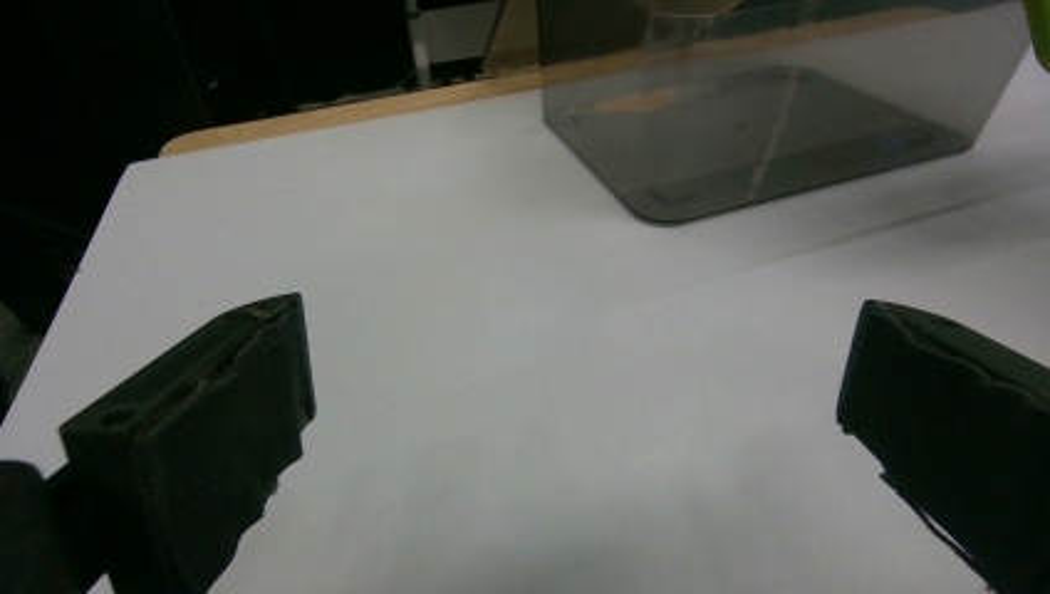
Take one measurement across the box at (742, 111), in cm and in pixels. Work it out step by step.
True size ~ 25.3 cm
Edges: (543, 111), (991, 111)
Apparent size = 991 - 543 = 448 px
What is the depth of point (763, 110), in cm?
24.4
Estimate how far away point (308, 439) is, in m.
0.187
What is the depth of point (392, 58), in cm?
168.0
